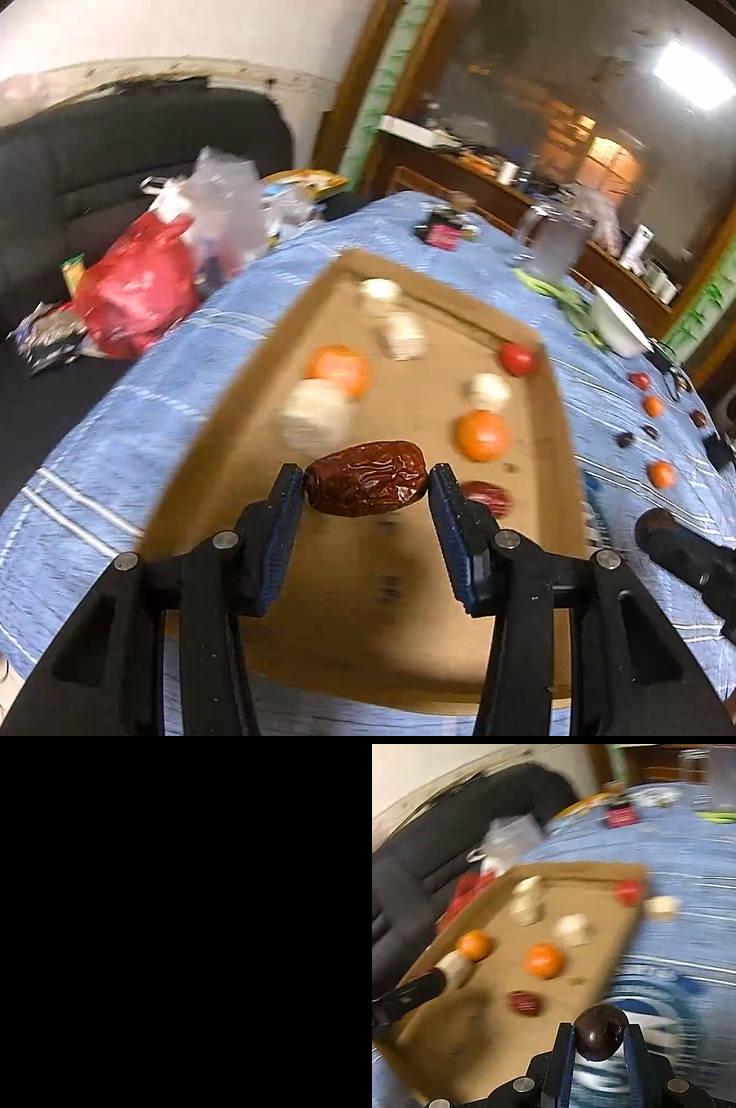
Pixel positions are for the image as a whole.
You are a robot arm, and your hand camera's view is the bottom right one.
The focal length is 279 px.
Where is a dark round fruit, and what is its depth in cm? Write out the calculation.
Position in the image: (600, 1038)
Edge pixels: (600, 1003), (602, 1061)
Size in the image = √((602 - 600)² + (1061 - 1003)²) = 58 px
Actual size ≈ 2.6 cm
Depth = focal length × actual size / size in the image = 279 × 2.6 / 58 = 12.5 cm
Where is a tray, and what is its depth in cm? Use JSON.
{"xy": [474, 1035], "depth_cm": 23.2}
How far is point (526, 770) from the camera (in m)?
1.077
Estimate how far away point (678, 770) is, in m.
0.939
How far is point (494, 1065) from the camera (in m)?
0.208
